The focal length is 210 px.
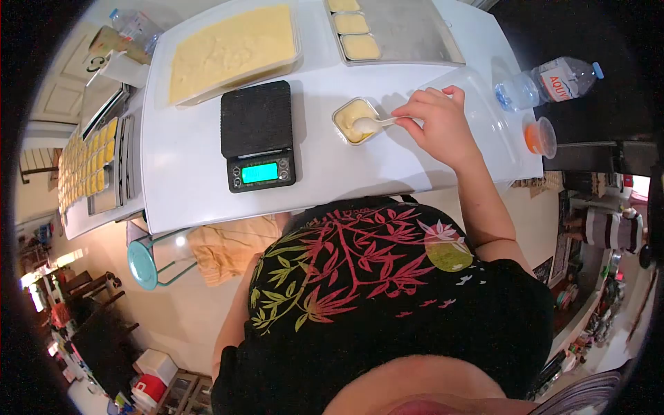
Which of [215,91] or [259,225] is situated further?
[259,225]

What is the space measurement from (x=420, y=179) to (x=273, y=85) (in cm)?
32.7

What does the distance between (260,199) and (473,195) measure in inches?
13.97

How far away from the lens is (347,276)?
0.204m

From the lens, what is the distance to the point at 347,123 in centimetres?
33.5

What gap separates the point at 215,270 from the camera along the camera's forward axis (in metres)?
1.194

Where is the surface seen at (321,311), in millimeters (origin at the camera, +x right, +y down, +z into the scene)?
(-17, 90, 185)

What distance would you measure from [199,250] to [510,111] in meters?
1.692

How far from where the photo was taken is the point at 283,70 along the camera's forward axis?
0.302 metres

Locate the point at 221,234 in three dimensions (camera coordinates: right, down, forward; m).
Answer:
(-0.734, 0.120, 1.177)

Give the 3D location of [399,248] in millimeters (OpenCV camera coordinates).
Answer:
(62, 34, 212)

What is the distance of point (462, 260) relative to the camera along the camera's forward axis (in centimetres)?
19.6

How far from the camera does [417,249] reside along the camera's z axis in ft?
0.684

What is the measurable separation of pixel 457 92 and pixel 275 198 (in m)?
0.350

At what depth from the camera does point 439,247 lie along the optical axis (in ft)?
0.681

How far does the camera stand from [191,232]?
114.4 cm

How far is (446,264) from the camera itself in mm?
193

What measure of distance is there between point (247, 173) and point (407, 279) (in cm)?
31.1

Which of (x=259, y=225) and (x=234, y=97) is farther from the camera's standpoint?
(x=259, y=225)

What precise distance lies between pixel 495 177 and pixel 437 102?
35.3 centimetres
